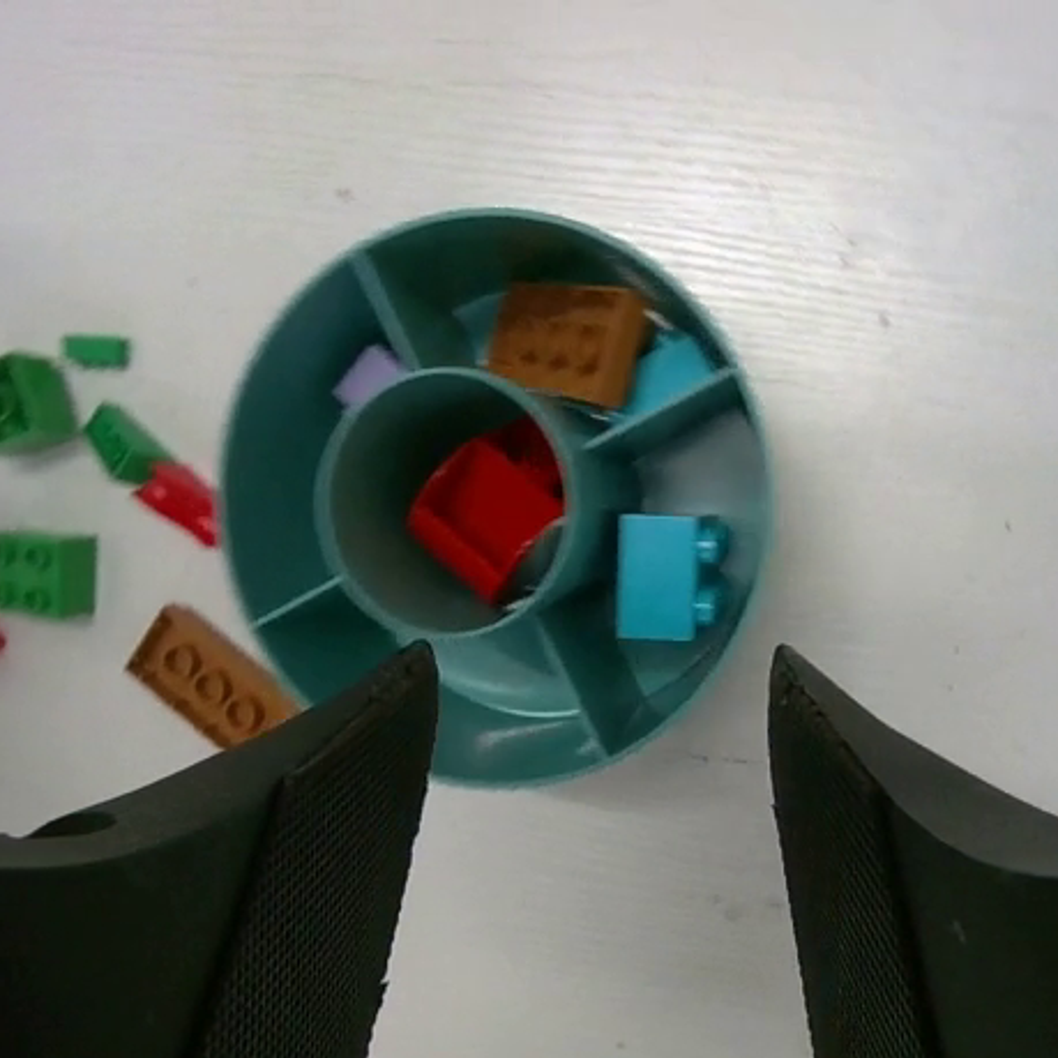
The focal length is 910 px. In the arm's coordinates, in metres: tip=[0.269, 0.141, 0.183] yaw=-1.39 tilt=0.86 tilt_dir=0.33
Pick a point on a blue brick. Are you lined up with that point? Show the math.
Blue brick: at (669, 588)
Where the gripper would land if it went straight down: (669, 620)
Offset right in the image ≈ -0.001 m
Offset up in the image ≈ 0.008 m
Image right, in the arm's axes = (cos(yaw), sin(yaw)) = (cos(-1.39), sin(-1.39)) = (0.180, -0.984)
Image up, in the arm's axes = (-sin(yaw), cos(yaw)) = (0.984, 0.180)
Move = offset right * image right + offset up * image up = -0.001 * (0.180, -0.984) + 0.008 * (0.984, 0.180) = (0.008, 0.002) m
Target = tip + move = (0.269, 0.141) + (0.008, 0.002) = (0.277, 0.143) m
Length of the move = sqrt(0.008^2 + 0.002^2) = 0.008 m
Lined up (within 0.02 m)? 0.008 < 0.02, so yes
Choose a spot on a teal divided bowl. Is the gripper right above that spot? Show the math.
Teal divided bowl: at (422, 293)
Where the gripper would land if it went straight down: (669, 620)
Offset right in the image ≈ -0.078 m
Offset up in the image ≈ 0.092 m
Image right, in the arm's axes = (cos(yaw), sin(yaw)) = (cos(-1.39), sin(-1.39)) = (0.180, -0.984)
Image up, in the arm's axes = (-sin(yaw), cos(yaw)) = (0.984, 0.180)
Move = offset right * image right + offset up * image up = -0.078 * (0.180, -0.984) + 0.092 * (0.984, 0.180) = (0.076, 0.093) m
Target = tip + move = (0.269, 0.141) + (0.076, 0.093) = (0.345, 0.234) m
Length of the move = sqrt(0.076^2 + 0.093^2) = 0.120 m
Lined up (within 0.02 m)? 0.120 >= 0.02, so no
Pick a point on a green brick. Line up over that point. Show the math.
Green brick: at (44, 575)
Where the gripper would land if it went straight down: (669, 620)
Offset right in the image ≈ -0.252 m
Offset up in the image ≈ 0.005 m
Image right, in the arm's axes = (cos(yaw), sin(yaw)) = (cos(-1.39), sin(-1.39)) = (0.180, -0.984)
Image up, in the arm's axes = (-sin(yaw), cos(yaw)) = (0.984, 0.180)
Move = offset right * image right + offset up * image up = -0.252 * (0.180, -0.984) + 0.005 * (0.984, 0.180) = (-0.040, 0.249) m
Target = tip + move = (0.269, 0.141) + (-0.040, 0.249) = (0.229, 0.390) m
Length of the move = sqrt((-0.040)^2 + 0.249^2) = 0.252 m
Lined up before the move (within 0.02 m)? 0.252 >= 0.02, so no
